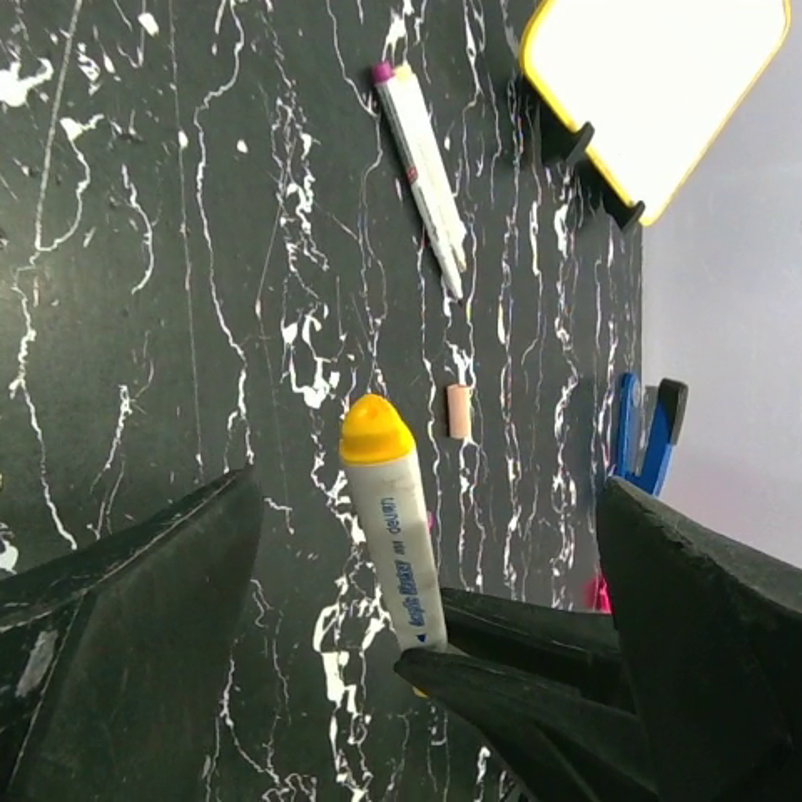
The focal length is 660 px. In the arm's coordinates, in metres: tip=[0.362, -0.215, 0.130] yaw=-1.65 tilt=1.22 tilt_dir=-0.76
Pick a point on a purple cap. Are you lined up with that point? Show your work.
Purple cap: at (383, 74)
Spot straight below the gripper: (115, 453)
Gap right in the picture ≈ 0.132 m
Gap up in the picture ≈ 0.166 m
Picture right, in the arm's axes = (cos(yaw), sin(yaw)) = (cos(-1.65), sin(-1.65)) = (-0.079, -0.997)
Picture up, in the arm's axes = (-sin(yaw), cos(yaw)) = (0.997, -0.079)
Move = gap right × picture right + gap up × picture up = 0.132 × (-0.079, -0.997) + 0.166 × (0.997, -0.079) = (0.155, -0.145) m
New position = tip + move = (0.362, -0.215) + (0.155, -0.145) = (0.517, -0.360) m
Distance to move = √(0.155² + (-0.145)²) = 0.212 m
Lined up (within 0.02 m)? 0.212 ≥ 0.02, so no
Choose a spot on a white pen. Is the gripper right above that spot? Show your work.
White pen: at (423, 192)
Spot straight below the gripper: (115, 453)
Gap right in the picture ≈ 0.165 m
Gap up in the picture ≈ 0.117 m
Picture right, in the arm's axes = (cos(yaw), sin(yaw)) = (cos(-1.65), sin(-1.65)) = (-0.079, -0.997)
Picture up, in the arm's axes = (-sin(yaw), cos(yaw)) = (0.997, -0.079)
Move = gap right × picture right + gap up × picture up = 0.165 × (-0.079, -0.997) + 0.117 × (0.997, -0.079) = (0.104, -0.174) m
New position = tip + move = (0.362, -0.215) + (0.104, -0.174) = (0.466, -0.389) m
Distance to move = √(0.104² + (-0.174)²) = 0.203 m
Lined up (within 0.02 m)? 0.203 ≥ 0.02, so no
